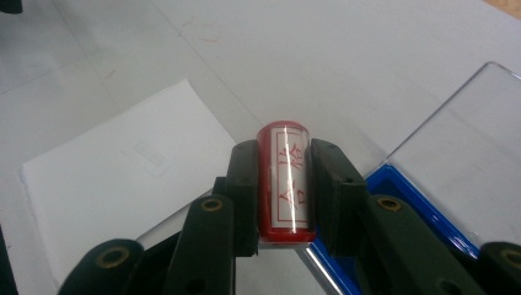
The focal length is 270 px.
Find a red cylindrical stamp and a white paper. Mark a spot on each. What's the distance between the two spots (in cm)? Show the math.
Red cylindrical stamp: pixel (286, 220), depth ≈ 8.7 cm
White paper: pixel (111, 182), depth ≈ 20.0 cm
Offset in the image plane ≈ 12.1 cm
Depth offset = 20.0 - 8.7 = 11.3 cm
Total distance = √(offset in the image plane² + depth offset²) = √(12.1² + 11.3²) = 16.6 cm
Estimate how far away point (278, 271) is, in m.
0.171
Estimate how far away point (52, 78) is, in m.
0.254
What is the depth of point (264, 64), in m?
0.258
